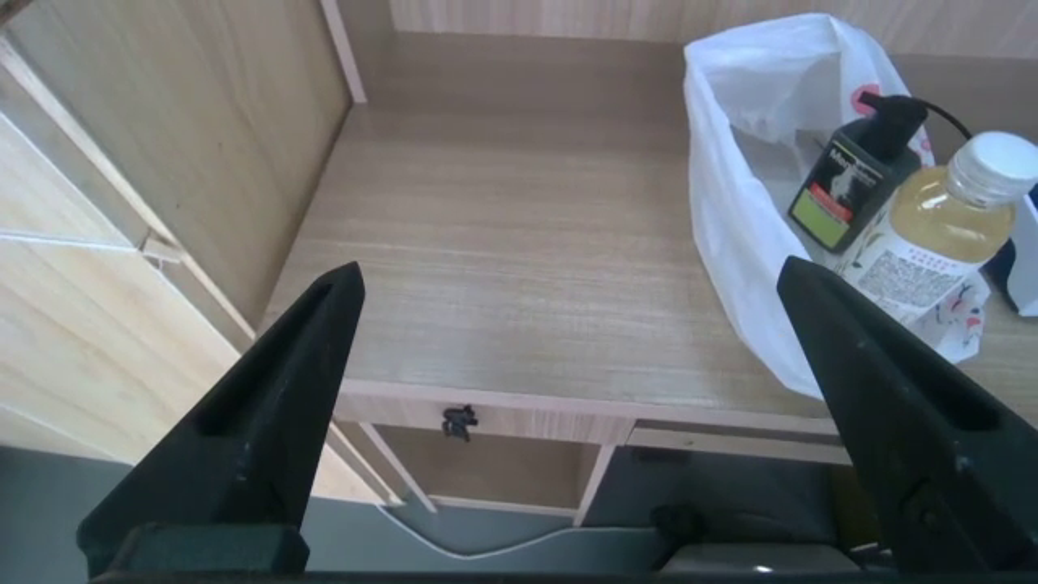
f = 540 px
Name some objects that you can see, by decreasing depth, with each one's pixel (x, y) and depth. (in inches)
1. white plastic bag: [764, 99], 19.6 in
2. clear bottle with white cap: [941, 224], 12.0 in

